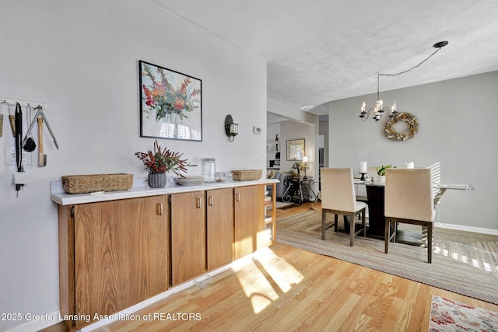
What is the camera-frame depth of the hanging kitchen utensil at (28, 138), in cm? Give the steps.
Opposite edges: (30, 106), (24, 151)
Real span across the line of sight ≈ 29.0 cm
Span in pixels = √((30 − 24)² + (151 − 106)²) = 45 px
Focal length ≈ 240 px
Distance from the camera = focal length × real span / span in pixels = 240 × 29.0 / 45 = 154.7 cm
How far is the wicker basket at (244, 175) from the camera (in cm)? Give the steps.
Opposite edges: (231, 175), (262, 174)
Real span across the line of sight ≈ 34.1 cm
Span in pixels = √((262 − 231)² + (175 − 174)²) = 31 px
Distance from the camera = focal length × real span / span in pixels = 240 × 34.1 / 31 = 264.0 cm
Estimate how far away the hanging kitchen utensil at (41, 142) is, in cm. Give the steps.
Opposite edges: (41, 117), (41, 167)
Real span across the line of sight ≈ 32.6 cm
Span in pixels = 167 − 117 = 50 px
Distance from the camera = focal length × real span / span in pixels = 240 × 32.6 / 50 = 156.5 cm
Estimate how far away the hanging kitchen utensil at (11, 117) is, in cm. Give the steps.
Opposite edges: (9, 104), (14, 136)
Real span across the line of sight ≈ 20.7 cm
Span in pixels = √((14 − 9)² + (136 − 104)²) = 32 px
Distance from the camera = focal length × real span / span in pixels = 240 × 20.7 / 32 = 155.2 cm
